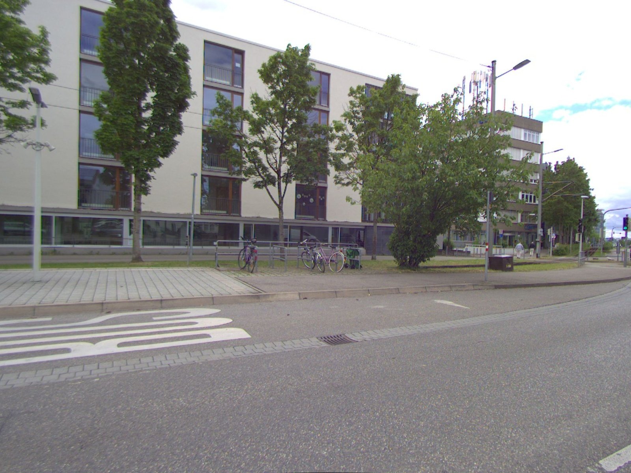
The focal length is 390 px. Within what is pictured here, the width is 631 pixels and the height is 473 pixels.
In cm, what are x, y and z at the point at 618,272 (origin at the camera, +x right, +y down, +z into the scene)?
(1382, 161, 1717)

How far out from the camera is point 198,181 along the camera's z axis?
2463 centimetres

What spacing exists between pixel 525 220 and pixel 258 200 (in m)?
54.9

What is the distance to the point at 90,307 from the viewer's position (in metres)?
7.12

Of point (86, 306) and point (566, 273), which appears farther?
point (566, 273)

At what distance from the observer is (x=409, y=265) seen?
50.3ft

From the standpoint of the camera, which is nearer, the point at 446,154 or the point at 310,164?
the point at 446,154

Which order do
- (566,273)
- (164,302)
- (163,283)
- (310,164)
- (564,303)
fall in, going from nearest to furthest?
(164,302)
(163,283)
(564,303)
(566,273)
(310,164)

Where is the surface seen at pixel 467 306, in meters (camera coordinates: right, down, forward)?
(3.53, 1.57, 8.83)

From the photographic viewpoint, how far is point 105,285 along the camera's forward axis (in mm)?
8645

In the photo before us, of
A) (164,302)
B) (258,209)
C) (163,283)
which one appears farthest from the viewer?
(258,209)

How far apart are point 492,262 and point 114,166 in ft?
68.4

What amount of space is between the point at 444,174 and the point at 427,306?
545 centimetres

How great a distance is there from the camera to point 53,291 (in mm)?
7830

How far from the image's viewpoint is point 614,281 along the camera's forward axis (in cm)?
1502

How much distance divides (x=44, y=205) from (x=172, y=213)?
595 cm

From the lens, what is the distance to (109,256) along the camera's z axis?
61.9ft

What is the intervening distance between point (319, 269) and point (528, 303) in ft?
21.1

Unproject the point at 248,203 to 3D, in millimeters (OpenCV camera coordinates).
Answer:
(-4429, -2116, 26188)

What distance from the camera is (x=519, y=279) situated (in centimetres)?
1319

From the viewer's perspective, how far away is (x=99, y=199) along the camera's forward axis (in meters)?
24.6

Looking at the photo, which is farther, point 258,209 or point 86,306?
point 258,209

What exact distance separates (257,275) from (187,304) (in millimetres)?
3478
